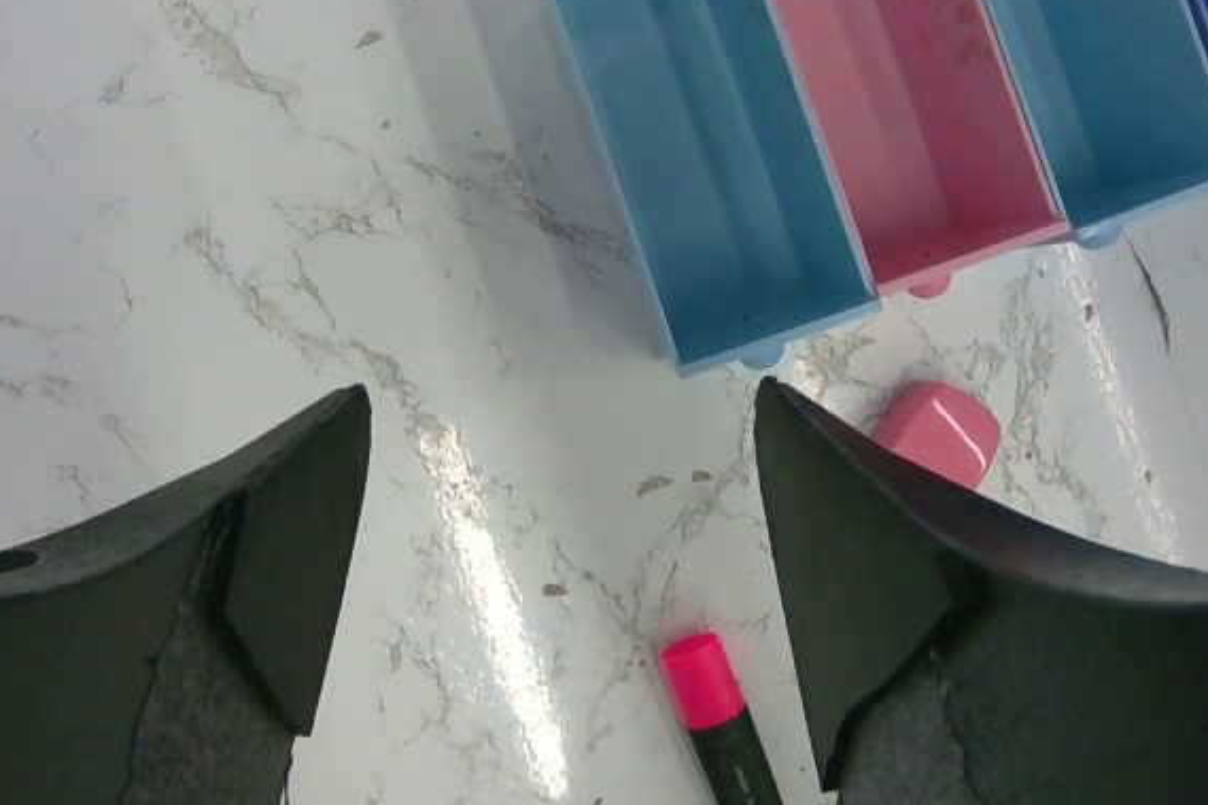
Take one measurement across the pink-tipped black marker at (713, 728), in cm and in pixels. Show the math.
Physical size ≈ 2.6 cm
Edge pixels: (690, 738), (747, 716)
Apparent size = √((747 - 690)² + (738 - 716)²) = 61 px
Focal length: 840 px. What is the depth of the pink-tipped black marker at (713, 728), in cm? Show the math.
Depth = focal length · physical size / apparent size = 840 · 2.6 / 61 = 35.8 cm
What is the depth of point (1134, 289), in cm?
37.3
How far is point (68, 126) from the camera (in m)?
0.353
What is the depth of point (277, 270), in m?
0.355
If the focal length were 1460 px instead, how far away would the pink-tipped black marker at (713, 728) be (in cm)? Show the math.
Depth = focal length · physical size / apparent size = 1460 · 2.6 / 61 = 62.2 cm
